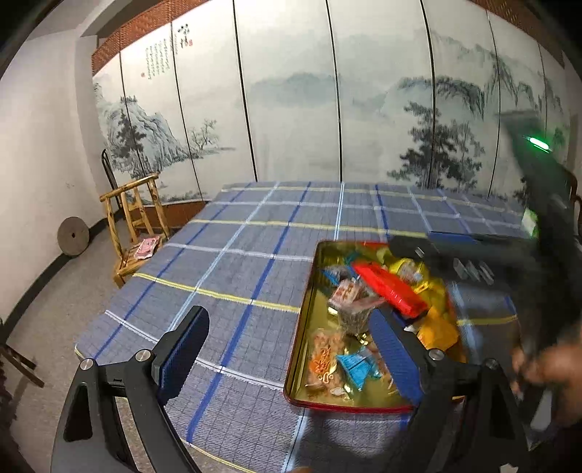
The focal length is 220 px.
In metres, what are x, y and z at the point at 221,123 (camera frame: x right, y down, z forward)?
(-0.405, -0.732, 1.142)

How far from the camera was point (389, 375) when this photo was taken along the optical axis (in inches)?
7.87

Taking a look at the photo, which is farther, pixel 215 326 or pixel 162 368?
pixel 215 326

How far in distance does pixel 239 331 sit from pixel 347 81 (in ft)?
3.733

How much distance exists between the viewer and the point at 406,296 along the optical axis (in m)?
0.226

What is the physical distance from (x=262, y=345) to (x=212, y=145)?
1323 mm

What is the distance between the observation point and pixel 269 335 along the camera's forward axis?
10.44 inches

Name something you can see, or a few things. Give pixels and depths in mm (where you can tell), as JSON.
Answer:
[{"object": "round stone", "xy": [73, 236]}, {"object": "red snack packet", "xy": [389, 287], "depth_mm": 240}, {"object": "green packet", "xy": [529, 221]}, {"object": "wooden chair", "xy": [135, 225], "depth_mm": 1093}, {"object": "blue plaid tablecloth", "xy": [255, 254], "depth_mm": 408}, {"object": "gold tin tray", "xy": [307, 298], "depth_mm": 259}]

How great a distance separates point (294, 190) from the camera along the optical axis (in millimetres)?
653

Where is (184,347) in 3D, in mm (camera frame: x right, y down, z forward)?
(-44, 42, 81)

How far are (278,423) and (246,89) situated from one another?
1.326 m

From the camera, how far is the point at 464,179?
947mm

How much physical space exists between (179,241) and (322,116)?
3.051ft

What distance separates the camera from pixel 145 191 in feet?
5.169

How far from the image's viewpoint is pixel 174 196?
61.59 inches

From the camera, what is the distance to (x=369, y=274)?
0.878 ft

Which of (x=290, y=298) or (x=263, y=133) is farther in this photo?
(x=263, y=133)

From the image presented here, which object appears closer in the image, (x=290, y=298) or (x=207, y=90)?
(x=290, y=298)
